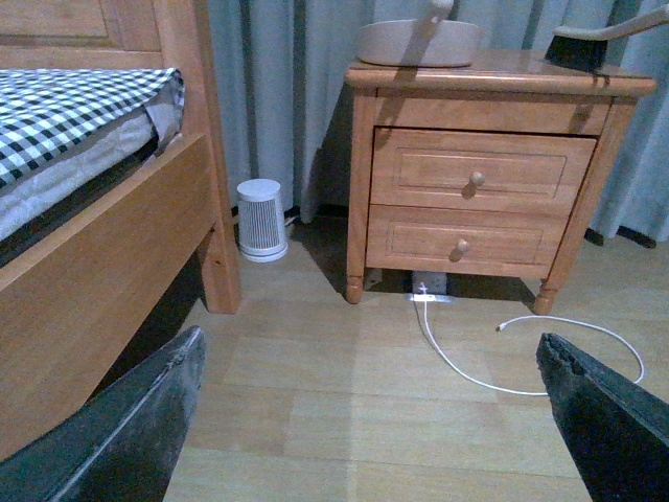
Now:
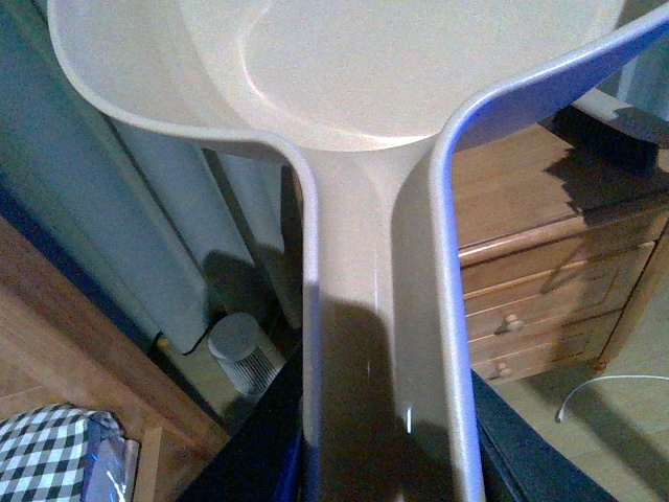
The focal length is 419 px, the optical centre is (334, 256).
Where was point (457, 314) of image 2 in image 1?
moved
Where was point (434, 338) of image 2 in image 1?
moved
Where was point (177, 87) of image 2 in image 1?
out of view
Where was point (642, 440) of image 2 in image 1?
out of view
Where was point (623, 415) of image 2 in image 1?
out of view
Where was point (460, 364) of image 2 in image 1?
moved
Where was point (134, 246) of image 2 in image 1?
hidden
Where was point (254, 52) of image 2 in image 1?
out of view
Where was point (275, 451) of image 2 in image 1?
on the gripper
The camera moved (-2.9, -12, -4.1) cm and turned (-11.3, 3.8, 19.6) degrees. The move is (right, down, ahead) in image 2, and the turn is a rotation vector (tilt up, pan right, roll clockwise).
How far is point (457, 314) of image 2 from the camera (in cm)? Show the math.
Match in image 1: it moved, so can't triangulate
Depth ≈ 6.9 cm
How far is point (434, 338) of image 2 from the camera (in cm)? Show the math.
Match in image 1: it moved, so can't triangulate
Depth ≈ 7.2 cm
